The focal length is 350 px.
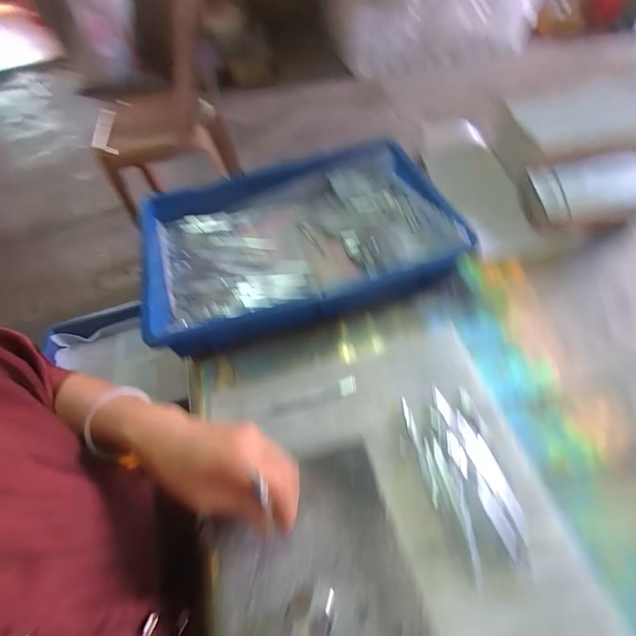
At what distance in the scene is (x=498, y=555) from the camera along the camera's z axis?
318 mm

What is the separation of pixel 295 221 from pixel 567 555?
54.1 cm

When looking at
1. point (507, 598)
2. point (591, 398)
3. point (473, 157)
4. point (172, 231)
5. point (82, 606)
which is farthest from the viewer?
point (473, 157)

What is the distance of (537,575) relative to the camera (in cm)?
30.6

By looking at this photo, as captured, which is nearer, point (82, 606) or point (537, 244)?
point (82, 606)

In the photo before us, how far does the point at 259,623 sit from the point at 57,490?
7.08 inches

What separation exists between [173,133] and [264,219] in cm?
83.1

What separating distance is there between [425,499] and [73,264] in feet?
5.646

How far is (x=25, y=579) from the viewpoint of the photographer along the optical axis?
7.50 inches

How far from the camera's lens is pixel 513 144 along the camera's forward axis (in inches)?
26.70

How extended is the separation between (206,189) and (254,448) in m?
0.454

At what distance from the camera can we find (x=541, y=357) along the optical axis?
42.9 cm

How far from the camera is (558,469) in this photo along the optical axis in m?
0.359

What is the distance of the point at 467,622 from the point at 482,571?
1.65 inches

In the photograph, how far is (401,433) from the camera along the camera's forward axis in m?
0.383

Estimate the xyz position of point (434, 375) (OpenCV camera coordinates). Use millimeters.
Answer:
(136, 68, 408)

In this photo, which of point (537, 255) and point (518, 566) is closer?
point (518, 566)

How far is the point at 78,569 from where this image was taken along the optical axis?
215 millimetres

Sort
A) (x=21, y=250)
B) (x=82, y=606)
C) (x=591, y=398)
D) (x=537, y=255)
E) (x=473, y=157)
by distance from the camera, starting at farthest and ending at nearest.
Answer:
(x=21, y=250)
(x=473, y=157)
(x=537, y=255)
(x=591, y=398)
(x=82, y=606)

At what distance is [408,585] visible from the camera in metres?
0.270

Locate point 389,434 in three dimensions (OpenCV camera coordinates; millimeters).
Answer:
(79, 130, 384)

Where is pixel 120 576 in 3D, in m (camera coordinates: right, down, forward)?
(-0.138, 0.180, 0.234)

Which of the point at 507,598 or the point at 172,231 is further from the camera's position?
the point at 172,231
